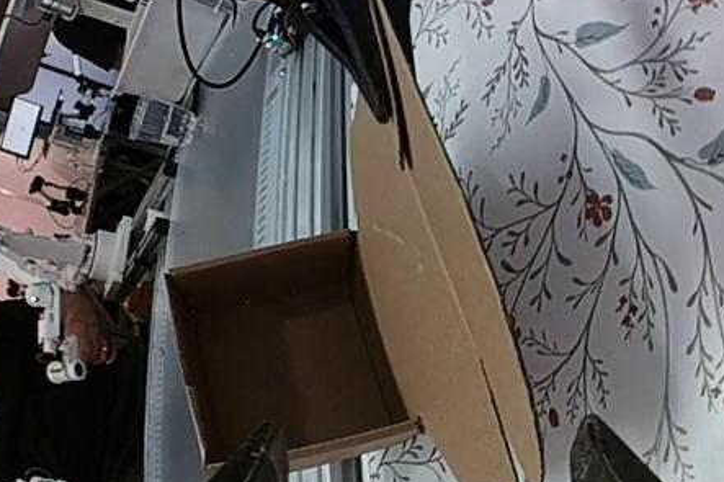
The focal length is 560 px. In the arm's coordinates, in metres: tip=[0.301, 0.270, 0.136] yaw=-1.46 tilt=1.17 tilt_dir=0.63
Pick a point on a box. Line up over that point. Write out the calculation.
Box: pixel (339, 339)
Where the gripper would land: (707, 415)
Gap right in the image ≈ -0.196 m
Gap up in the image ≈ 0.060 m
Image right, in the arm's axes = (cos(yaw), sin(yaw)) = (cos(-1.46), sin(-1.46)) = (0.111, -0.994)
Image up, in the arm's axes = (-sin(yaw), cos(yaw)) = (0.994, 0.111)
Move = gap right × image right + gap up × image up = -0.196 × (0.111, -0.994) + 0.060 × (0.994, 0.111) = (0.038, 0.201) m
New position = tip + move = (0.301, 0.270) + (0.038, 0.201) = (0.339, 0.471) m
Distance to move = √(0.038² + 0.201²) = 0.205 m
Lined up before the move (within 0.02 m)? 0.205 ≥ 0.02, so no
